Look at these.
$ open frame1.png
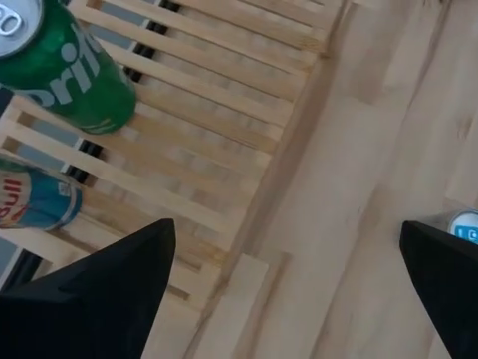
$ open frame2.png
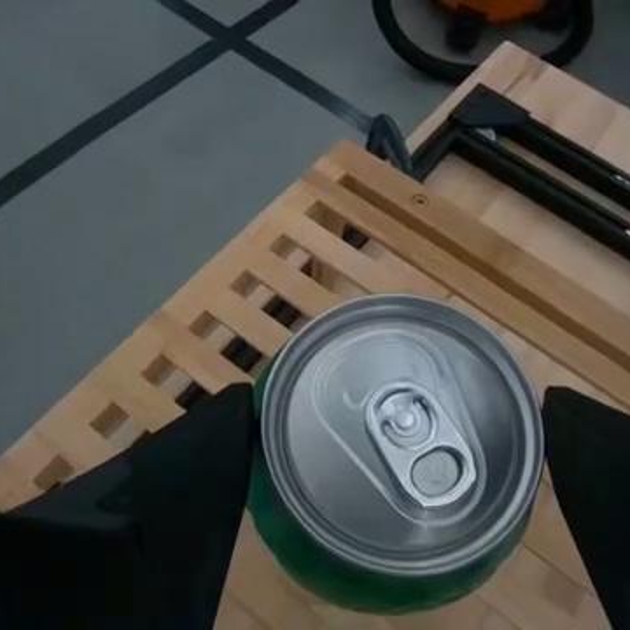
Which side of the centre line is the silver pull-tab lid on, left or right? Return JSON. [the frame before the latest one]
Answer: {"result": "left"}
